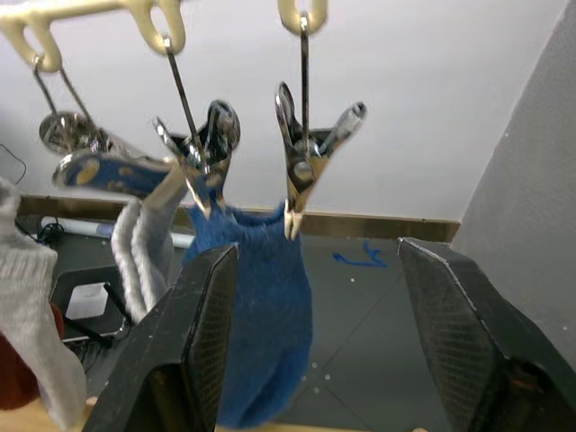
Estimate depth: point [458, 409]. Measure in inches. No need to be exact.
3 inches.
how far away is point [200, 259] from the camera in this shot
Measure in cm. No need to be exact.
9 centimetres.
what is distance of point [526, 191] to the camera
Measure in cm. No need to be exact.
75 centimetres.
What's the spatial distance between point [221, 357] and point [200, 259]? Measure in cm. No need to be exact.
2 centimetres.
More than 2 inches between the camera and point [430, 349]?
Yep.
